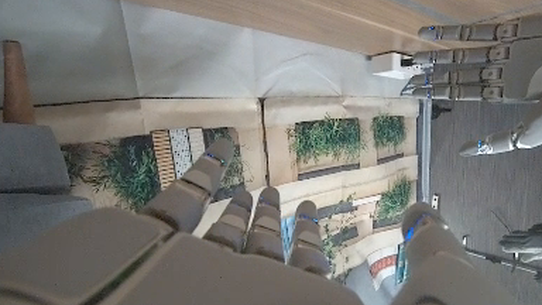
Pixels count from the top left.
> Which lies at the greater depth: the point at (x=511, y=164) or the point at (x=381, y=67)?
point at (x=511, y=164)
> How far off is the point at (x=168, y=60) from whoever took this picture in centimetres?
55.5
> How far back from the lens is the point at (x=271, y=136) in centimetres?
69.3
> What's the length of the vector from the point at (x=9, y=31) to the point at (x=511, y=164) in centimetres?
204.6
> At what distance from the camera does the point at (x=325, y=158) appear in centimetres?
77.0
> Which one's further back, the point at (x=9, y=31) or the point at (x=181, y=16)?
point at (x=181, y=16)
> distance the point at (x=381, y=67) and the point at (x=181, y=16)
I need it in centimetres.
51.4
